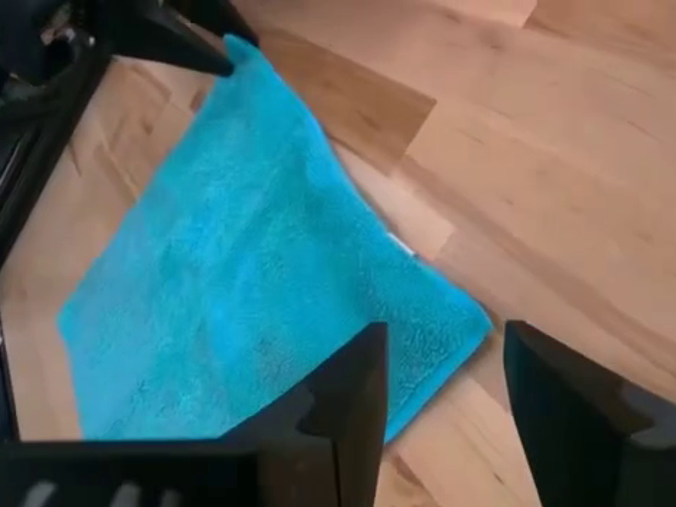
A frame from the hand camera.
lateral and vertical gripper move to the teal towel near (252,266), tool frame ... left by 102 mm, then down by 43 mm
